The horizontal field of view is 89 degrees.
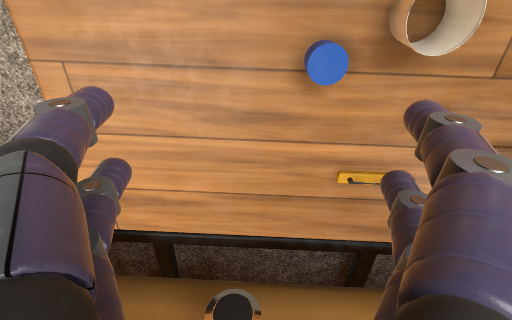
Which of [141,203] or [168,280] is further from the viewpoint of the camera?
[168,280]

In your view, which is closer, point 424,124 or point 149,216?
point 424,124

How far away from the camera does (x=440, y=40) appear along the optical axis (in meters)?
0.397

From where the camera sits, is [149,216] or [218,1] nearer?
[218,1]

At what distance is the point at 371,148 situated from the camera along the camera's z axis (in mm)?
534

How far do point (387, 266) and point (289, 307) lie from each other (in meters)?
1.170

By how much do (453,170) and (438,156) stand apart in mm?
17

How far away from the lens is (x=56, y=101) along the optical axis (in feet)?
0.372

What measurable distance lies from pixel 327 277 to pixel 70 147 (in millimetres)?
2129

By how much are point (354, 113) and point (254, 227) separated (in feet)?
1.182

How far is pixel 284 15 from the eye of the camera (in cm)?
41.7

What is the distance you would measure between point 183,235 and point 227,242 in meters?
0.234

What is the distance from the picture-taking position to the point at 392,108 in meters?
0.489

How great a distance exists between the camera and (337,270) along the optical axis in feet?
6.215

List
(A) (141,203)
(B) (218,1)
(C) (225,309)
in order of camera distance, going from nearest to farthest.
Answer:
1. (B) (218,1)
2. (A) (141,203)
3. (C) (225,309)

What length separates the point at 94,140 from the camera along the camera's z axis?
12.2 centimetres

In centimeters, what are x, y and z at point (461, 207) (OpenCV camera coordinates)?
(4.8, 1.1, 6.1)

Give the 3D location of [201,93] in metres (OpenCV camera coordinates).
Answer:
(-0.101, -0.123, 0.487)

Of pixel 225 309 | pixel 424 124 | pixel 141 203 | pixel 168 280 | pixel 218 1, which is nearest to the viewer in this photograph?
pixel 424 124

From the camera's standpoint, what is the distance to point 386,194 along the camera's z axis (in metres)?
0.152

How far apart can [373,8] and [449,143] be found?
0.404 m

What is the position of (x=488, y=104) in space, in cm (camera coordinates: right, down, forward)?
(42.4, -10.1, 47.9)

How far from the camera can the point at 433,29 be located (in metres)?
0.419
